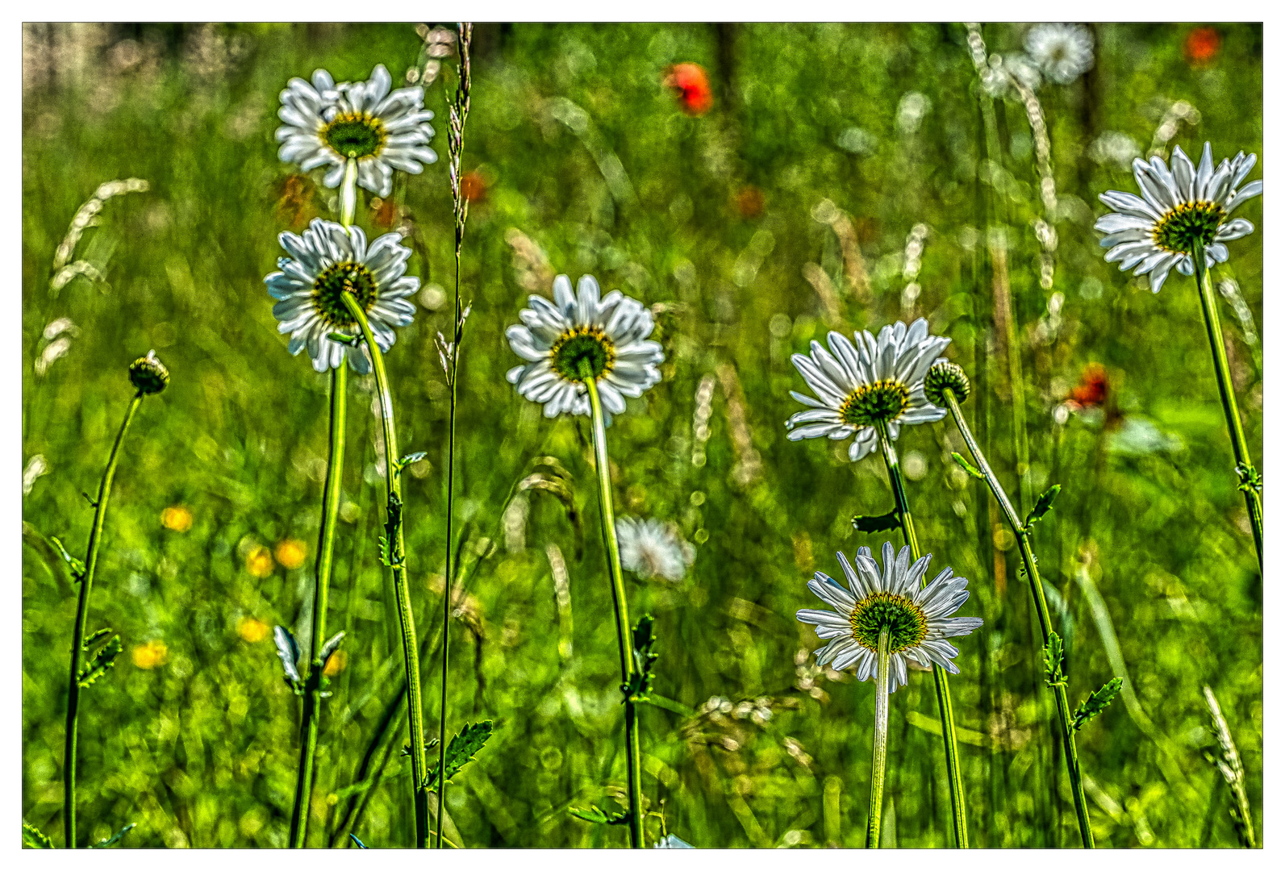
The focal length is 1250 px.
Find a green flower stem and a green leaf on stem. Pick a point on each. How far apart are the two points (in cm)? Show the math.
Green flower stem: at (400, 580), depth ≈ 34.6 cm
Green leaf on stem: at (641, 660), depth ≈ 34.7 cm
Offset in the image plane ≈ 7.0 cm
Depth offset = 34.7 - 34.6 = 0.1 cm
Distance = √(offset in the image plane² + depth offset²) = √(7.0² + 0.1²) = 7.0 cm
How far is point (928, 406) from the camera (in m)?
0.365
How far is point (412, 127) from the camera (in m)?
0.428
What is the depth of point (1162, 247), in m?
0.392
